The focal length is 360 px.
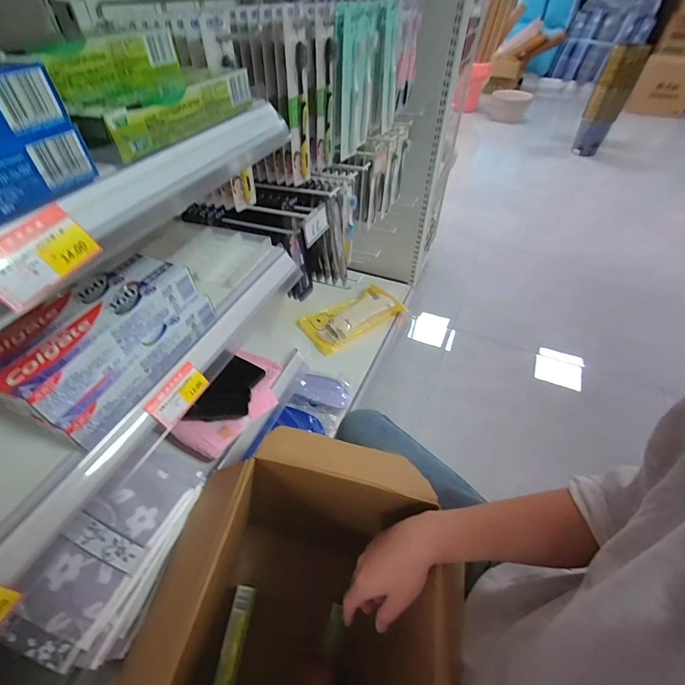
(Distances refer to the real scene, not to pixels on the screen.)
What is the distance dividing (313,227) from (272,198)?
0.635ft

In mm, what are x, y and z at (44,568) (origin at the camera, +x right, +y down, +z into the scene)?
(-303, 230, 360)

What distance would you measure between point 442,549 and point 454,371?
1218 millimetres

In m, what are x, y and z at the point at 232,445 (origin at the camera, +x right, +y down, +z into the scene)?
(-0.171, 0.161, 0.556)

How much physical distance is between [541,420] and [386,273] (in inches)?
34.78

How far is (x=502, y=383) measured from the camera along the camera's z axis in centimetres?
150.4

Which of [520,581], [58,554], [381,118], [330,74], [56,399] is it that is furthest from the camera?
[381,118]

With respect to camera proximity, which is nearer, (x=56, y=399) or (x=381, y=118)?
(x=56, y=399)

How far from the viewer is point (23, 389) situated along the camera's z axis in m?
0.29

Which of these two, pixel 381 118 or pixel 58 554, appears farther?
pixel 381 118

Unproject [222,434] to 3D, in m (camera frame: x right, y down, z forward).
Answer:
(-0.193, 0.148, 0.573)

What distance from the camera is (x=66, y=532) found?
0.38 metres

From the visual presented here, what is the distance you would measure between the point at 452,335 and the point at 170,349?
4.593ft

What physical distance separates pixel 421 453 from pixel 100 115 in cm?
53.9

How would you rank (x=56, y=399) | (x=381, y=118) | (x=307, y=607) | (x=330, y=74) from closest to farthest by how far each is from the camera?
(x=56, y=399)
(x=330, y=74)
(x=307, y=607)
(x=381, y=118)

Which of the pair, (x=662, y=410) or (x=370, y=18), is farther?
(x=662, y=410)

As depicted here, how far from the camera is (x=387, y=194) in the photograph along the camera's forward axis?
114.6cm

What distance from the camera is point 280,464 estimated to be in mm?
413

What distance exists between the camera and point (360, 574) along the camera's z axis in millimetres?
397

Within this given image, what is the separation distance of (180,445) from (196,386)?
0.22 meters

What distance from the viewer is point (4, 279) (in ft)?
0.70

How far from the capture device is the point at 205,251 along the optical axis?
0.56 m

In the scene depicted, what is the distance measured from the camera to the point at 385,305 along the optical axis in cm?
142.6
